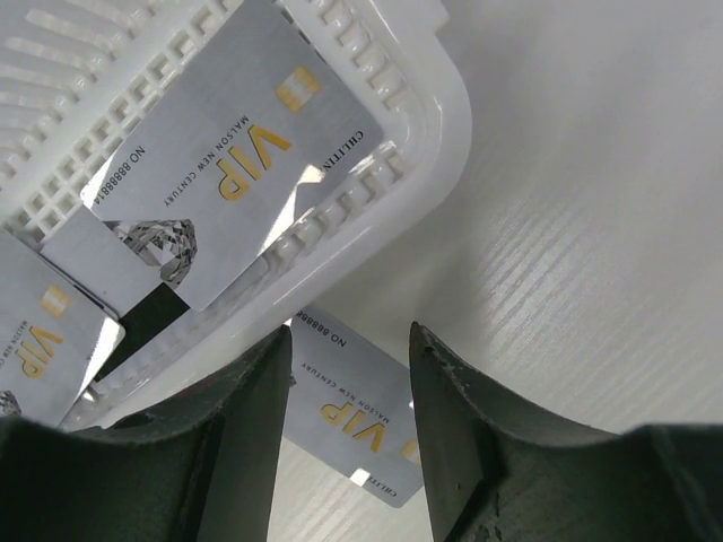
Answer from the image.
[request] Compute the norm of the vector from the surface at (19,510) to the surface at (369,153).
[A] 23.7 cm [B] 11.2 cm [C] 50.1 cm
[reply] B
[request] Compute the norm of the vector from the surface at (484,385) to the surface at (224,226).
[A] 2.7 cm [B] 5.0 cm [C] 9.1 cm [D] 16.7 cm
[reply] C
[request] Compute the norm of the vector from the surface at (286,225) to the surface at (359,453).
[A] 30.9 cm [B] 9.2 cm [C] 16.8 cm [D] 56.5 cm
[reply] B
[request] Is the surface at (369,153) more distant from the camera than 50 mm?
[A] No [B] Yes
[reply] B
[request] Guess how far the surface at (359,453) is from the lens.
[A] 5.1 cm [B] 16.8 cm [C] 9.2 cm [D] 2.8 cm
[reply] B
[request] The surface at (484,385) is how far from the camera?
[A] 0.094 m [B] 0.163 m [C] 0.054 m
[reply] A
